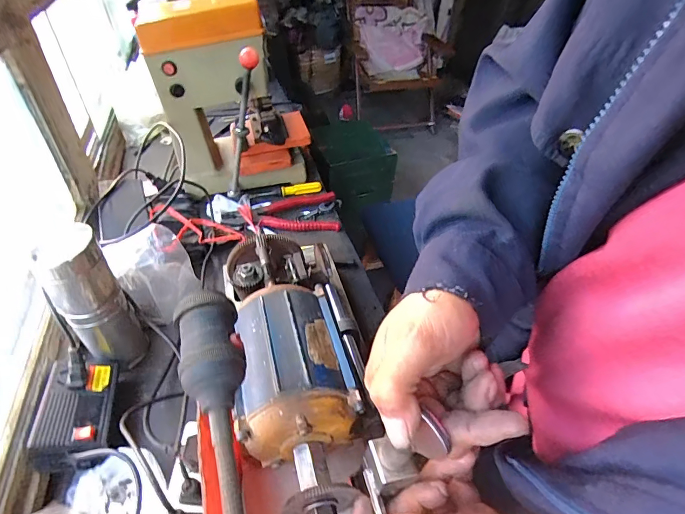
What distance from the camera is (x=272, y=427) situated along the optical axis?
0.902ft

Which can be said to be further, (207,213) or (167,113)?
(207,213)

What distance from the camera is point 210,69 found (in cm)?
57.1

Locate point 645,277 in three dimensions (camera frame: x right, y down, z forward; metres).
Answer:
(0.146, 0.010, 0.216)

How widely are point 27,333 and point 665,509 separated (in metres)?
0.527

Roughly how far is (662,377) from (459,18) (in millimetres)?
2109

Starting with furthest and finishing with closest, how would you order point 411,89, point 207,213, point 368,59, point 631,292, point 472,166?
point 411,89 > point 368,59 > point 207,213 > point 472,166 > point 631,292

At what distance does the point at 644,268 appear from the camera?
0.706 ft

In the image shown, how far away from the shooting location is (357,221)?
148.9 cm

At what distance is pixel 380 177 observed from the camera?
165.8 cm

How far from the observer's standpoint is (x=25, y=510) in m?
0.329

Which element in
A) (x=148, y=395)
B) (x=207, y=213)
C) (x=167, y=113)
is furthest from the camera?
(x=207, y=213)

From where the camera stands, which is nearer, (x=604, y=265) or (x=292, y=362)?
(x=604, y=265)

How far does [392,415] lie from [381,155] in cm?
146.8

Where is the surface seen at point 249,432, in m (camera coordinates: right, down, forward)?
(-0.067, 0.125, 0.283)

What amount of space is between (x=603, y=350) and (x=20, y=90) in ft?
2.063

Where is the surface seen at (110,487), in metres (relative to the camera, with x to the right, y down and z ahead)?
(-0.221, 0.219, 0.365)

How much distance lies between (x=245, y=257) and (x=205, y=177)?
27.8 centimetres

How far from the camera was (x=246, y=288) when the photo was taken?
0.412 meters

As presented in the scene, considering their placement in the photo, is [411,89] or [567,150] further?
[411,89]

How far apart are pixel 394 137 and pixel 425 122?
0.579 feet

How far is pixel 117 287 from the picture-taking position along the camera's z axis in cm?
42.6

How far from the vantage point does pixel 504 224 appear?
0.273m
